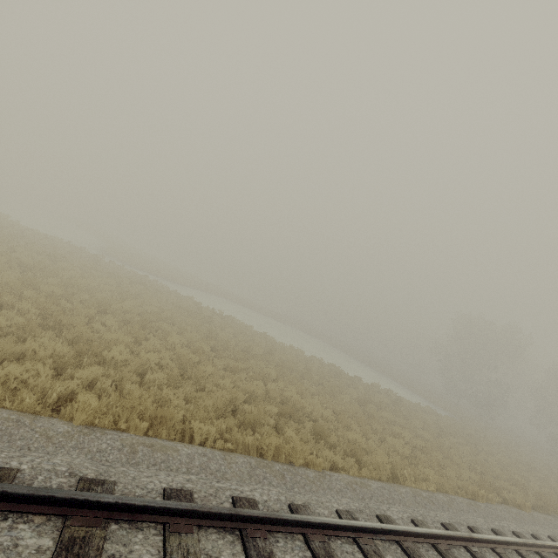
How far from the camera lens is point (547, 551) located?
7.37m

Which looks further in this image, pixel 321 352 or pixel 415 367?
pixel 415 367

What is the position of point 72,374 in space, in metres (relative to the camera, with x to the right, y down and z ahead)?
(-4.80, 2.22, 6.49)

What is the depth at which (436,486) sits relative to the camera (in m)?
9.43

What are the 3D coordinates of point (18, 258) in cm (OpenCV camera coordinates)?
(-1165, -92, 1249)

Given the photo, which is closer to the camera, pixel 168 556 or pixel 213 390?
pixel 168 556

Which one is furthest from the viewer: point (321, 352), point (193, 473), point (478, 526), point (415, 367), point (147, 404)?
point (415, 367)

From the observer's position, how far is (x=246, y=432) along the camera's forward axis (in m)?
7.40

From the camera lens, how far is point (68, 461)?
377 centimetres

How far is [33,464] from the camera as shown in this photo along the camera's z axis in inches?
137

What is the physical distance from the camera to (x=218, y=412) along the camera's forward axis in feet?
25.3

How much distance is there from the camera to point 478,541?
6.20 m

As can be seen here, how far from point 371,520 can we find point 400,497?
7.57 feet

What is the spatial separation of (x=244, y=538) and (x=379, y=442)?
961 cm

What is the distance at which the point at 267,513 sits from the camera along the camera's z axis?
4.07 meters

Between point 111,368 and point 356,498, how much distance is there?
21.8 feet

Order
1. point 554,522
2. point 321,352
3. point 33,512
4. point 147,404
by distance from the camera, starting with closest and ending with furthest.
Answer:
1. point 33,512
2. point 147,404
3. point 554,522
4. point 321,352

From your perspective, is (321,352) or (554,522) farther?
(321,352)

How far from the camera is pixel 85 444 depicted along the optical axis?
4316mm

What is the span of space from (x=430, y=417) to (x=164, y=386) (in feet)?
71.6
